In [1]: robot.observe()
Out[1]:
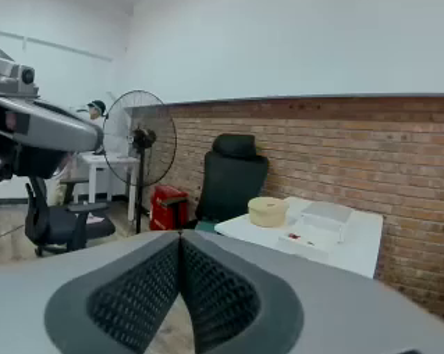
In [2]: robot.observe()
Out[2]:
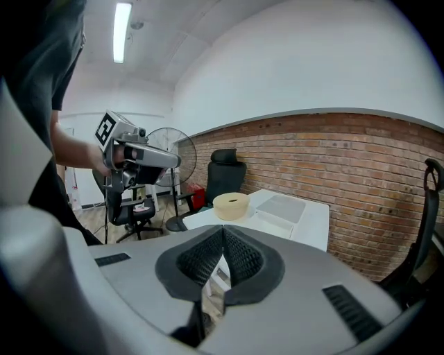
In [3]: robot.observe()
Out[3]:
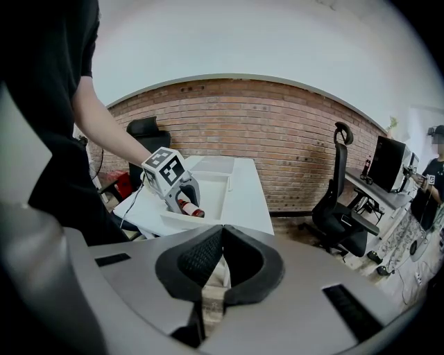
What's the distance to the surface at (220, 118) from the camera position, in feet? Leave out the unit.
2.8
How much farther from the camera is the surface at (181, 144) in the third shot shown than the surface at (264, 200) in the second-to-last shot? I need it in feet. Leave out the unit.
0.7
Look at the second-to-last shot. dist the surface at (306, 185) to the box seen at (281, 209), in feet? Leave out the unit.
1.6
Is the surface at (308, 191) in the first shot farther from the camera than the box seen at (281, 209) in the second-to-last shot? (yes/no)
Yes.
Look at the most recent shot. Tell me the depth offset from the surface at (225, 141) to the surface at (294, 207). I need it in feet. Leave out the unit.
0.7
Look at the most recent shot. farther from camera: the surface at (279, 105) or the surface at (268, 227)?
surface at (279, 105)
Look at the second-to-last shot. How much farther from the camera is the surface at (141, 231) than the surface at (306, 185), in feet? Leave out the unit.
1.4
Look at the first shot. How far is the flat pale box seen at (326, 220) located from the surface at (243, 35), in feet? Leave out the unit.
4.8
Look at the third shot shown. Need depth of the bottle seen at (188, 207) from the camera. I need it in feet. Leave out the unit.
1.0
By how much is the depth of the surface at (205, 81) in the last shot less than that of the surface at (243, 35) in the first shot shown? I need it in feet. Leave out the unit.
2.4
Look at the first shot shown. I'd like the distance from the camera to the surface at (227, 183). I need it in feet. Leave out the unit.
5.4
